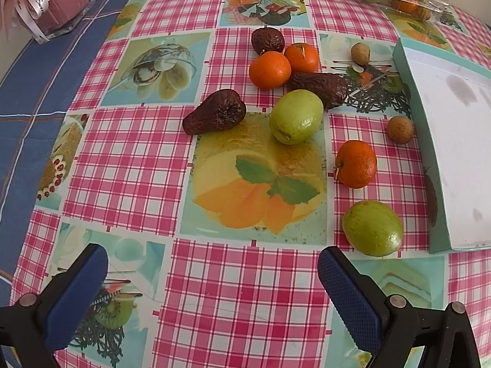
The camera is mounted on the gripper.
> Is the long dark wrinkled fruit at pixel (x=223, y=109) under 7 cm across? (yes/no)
yes
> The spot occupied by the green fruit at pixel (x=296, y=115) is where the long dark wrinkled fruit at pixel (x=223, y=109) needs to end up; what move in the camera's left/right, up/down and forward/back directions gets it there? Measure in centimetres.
5.4 right, then 0.7 down, then 1.9 back
